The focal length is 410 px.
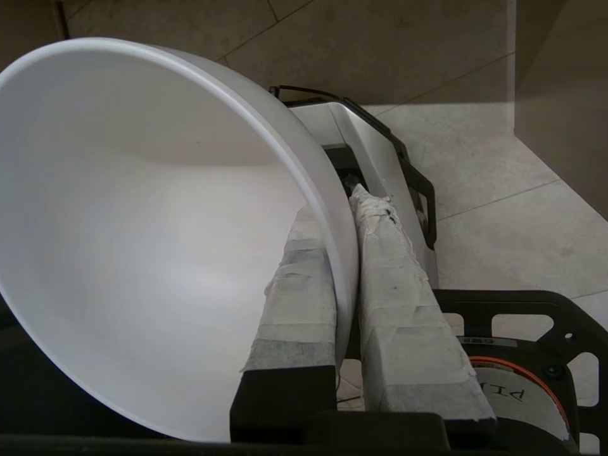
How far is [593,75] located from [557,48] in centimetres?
18.4

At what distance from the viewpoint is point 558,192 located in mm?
1037

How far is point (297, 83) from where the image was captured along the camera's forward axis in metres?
1.135

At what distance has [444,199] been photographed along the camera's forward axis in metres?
1.129

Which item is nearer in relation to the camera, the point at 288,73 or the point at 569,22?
the point at 569,22

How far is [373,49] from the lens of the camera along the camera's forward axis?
1048 mm

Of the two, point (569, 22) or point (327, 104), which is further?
point (327, 104)

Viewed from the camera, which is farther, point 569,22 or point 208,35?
point 208,35

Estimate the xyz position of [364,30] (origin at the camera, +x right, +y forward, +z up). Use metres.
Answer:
(0.155, 1.039, 0.502)

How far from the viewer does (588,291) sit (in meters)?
1.102

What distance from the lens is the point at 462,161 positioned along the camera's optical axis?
108.1 centimetres

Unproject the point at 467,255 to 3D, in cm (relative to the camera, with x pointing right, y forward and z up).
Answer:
(47.0, 116.6, -8.0)

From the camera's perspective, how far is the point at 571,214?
1.047 meters

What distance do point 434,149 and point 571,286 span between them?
0.537 metres

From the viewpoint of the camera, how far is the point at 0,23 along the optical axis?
1.092 m

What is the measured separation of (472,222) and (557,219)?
210 millimetres

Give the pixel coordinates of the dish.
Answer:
(143,240)

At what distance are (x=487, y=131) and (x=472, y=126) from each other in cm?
4.0
